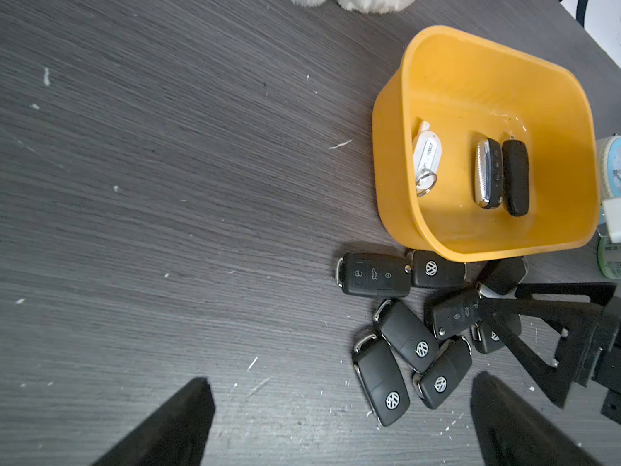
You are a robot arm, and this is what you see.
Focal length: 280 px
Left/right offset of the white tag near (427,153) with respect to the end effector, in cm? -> 8.0 right
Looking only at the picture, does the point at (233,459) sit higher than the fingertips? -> no
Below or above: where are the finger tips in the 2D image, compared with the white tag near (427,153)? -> below
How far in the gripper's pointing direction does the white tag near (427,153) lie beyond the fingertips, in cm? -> 19.1
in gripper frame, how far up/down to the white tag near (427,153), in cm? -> 3.8 up
